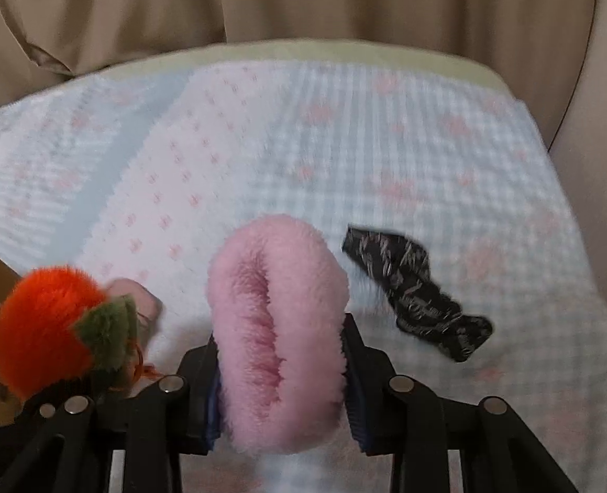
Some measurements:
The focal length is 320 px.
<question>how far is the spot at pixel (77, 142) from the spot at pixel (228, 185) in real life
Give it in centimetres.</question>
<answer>31.6 cm</answer>
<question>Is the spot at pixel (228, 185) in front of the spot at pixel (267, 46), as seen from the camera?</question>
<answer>Yes</answer>
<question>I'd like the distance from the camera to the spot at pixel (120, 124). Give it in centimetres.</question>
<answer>41.0 cm</answer>
